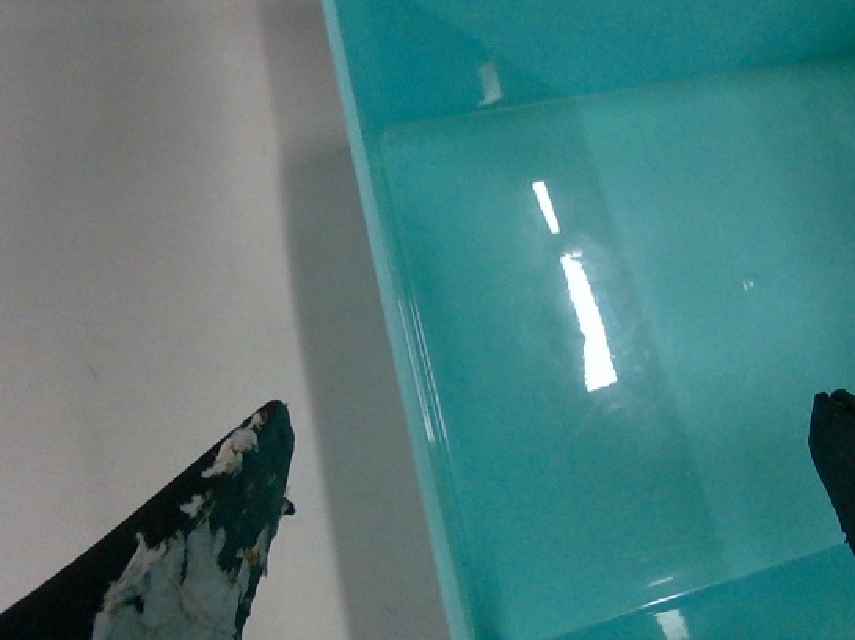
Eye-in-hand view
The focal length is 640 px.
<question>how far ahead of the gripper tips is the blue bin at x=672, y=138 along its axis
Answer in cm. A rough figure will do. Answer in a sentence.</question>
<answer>Along where the gripper points, the separation between its tips and the blue bin at x=672, y=138 is 22 centimeters.</answer>
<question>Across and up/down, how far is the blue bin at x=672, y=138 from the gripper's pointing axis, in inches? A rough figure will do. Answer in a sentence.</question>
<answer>The in-plane displacement from the gripper axis to the blue bin at x=672, y=138 amounts to 3 inches right and 1 inch down.</answer>
